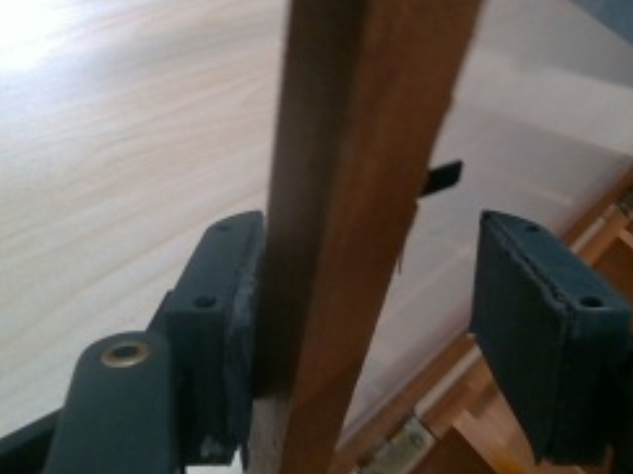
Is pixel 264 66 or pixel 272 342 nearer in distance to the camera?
pixel 272 342

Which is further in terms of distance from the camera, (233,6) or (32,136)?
(233,6)

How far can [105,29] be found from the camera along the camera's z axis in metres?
0.295

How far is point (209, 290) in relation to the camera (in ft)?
0.245

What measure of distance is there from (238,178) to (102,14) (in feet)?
0.428

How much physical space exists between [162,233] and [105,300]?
0.123 feet

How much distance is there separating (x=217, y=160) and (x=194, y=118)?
2.9cm

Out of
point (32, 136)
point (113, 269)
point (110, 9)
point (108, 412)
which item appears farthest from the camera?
point (110, 9)

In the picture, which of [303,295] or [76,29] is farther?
[76,29]

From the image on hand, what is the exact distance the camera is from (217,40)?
0.318m

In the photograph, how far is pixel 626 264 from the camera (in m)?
0.243

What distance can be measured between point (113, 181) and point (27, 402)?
9.7 cm

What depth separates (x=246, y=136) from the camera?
278 mm

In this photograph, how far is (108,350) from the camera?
0.226ft

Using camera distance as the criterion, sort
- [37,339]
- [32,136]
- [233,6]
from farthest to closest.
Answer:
[233,6]
[32,136]
[37,339]

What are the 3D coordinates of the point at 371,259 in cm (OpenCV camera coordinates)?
(0.6, 0.2, 6.5)

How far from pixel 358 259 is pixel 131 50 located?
10.56 inches

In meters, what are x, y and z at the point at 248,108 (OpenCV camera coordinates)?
(-0.035, -0.067, 0.292)

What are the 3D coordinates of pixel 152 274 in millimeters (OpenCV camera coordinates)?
(-63, 14, 218)

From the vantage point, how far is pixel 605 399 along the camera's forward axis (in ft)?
0.235

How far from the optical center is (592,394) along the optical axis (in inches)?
2.81

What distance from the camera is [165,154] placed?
256mm

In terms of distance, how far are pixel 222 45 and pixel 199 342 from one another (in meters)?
0.278
